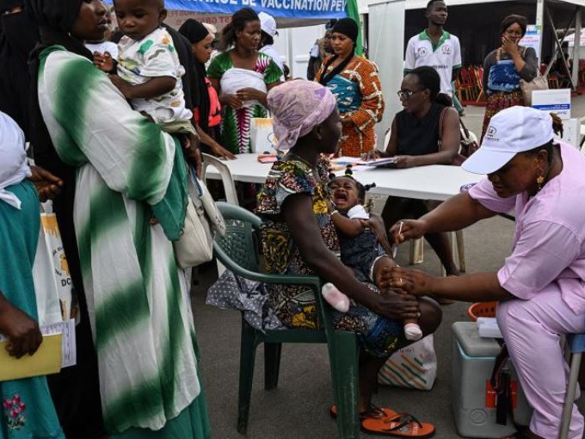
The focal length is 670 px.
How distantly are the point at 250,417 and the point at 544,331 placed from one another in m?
1.36

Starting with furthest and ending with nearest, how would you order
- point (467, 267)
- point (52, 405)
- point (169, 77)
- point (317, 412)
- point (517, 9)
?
point (517, 9) → point (467, 267) → point (317, 412) → point (169, 77) → point (52, 405)

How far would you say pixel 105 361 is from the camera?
2.26 metres

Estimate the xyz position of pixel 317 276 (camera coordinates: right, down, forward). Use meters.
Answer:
(0.10, 0.23, 2.68)

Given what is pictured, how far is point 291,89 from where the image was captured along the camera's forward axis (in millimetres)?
2659

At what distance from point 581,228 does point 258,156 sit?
309 cm

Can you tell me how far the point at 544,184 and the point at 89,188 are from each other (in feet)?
5.63

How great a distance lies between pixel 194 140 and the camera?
107 inches

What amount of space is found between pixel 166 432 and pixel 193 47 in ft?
11.3

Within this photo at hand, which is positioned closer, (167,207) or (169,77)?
(167,207)

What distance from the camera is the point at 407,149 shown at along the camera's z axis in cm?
491

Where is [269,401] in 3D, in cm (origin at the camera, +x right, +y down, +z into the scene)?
(-11, 90, 330)

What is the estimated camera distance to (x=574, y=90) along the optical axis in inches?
892

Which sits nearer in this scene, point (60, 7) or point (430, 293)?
point (60, 7)

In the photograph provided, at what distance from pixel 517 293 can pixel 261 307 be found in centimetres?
102

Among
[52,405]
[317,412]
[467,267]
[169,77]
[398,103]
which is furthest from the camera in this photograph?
[398,103]

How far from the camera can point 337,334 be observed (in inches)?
105

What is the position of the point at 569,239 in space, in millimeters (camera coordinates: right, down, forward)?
(1028, 77, 2574)

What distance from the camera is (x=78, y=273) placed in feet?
8.24

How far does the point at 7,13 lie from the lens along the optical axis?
2.52 meters

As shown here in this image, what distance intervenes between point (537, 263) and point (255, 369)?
1646mm

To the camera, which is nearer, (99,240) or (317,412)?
(99,240)

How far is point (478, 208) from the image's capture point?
317 cm
